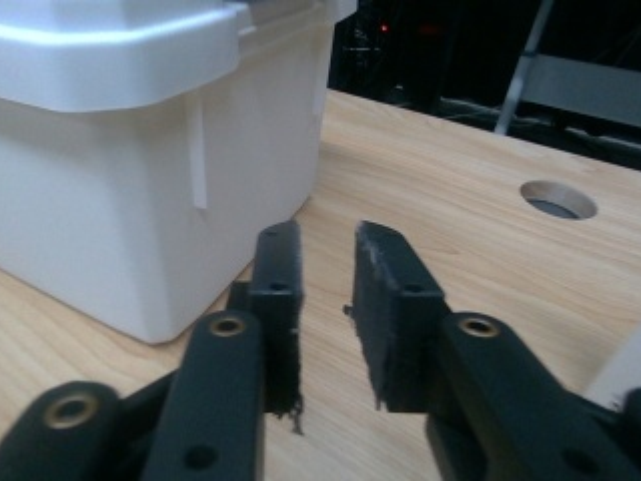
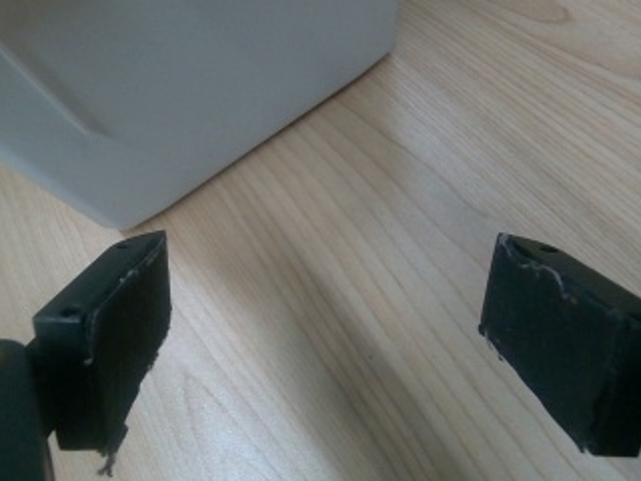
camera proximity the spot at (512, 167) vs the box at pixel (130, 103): The box at pixel (130, 103)
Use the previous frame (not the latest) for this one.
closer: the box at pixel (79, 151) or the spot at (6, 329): The box at pixel (79, 151)
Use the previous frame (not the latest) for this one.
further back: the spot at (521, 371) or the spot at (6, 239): The spot at (6, 239)
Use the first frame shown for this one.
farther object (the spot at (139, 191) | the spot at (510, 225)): The spot at (510, 225)
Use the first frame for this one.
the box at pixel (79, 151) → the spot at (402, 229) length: 19.4 cm
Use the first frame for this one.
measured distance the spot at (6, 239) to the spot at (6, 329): 4.2 cm
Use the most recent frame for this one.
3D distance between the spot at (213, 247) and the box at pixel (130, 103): 6.9 cm
